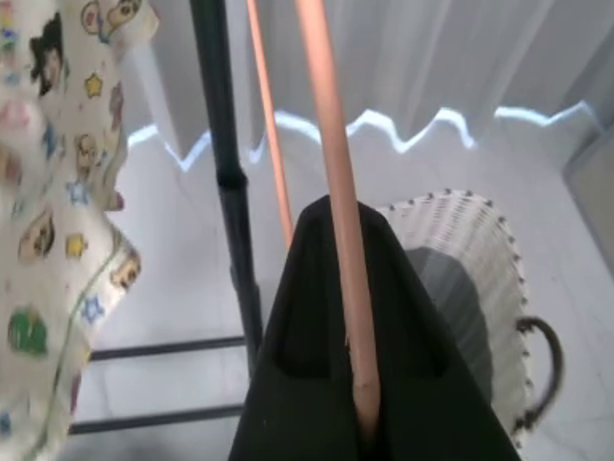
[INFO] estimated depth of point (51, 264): 457 millimeters
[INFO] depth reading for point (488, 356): 823 millimeters
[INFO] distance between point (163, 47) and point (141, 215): 406 millimeters
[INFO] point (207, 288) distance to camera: 1168 millimeters
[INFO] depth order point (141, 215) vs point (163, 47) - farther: point (141, 215)
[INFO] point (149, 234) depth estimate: 1218 millimeters
